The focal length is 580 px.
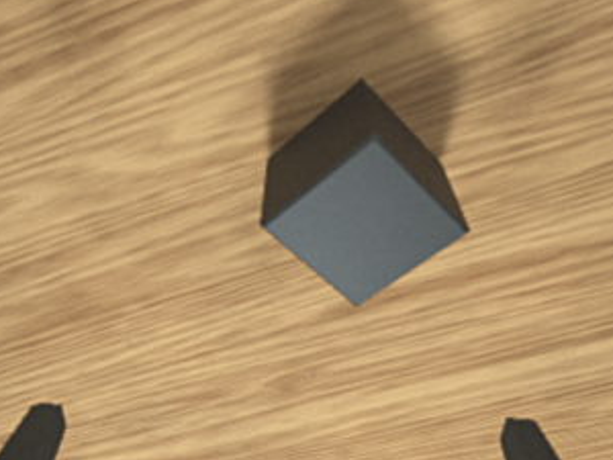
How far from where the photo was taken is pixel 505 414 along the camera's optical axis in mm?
224

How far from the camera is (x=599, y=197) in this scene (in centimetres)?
17.0

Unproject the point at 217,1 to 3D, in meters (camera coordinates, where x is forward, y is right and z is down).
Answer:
(0.137, -0.022, -0.056)

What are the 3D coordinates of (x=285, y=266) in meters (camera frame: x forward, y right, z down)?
(0.184, -0.007, 0.011)

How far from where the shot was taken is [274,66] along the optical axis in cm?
14.6

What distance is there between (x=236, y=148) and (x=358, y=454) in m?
0.14

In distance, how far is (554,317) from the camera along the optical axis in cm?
19.7

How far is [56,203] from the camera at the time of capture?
170 millimetres

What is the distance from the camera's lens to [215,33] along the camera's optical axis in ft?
0.46

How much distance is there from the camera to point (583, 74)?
0.487ft

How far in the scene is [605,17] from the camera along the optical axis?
14.0 centimetres
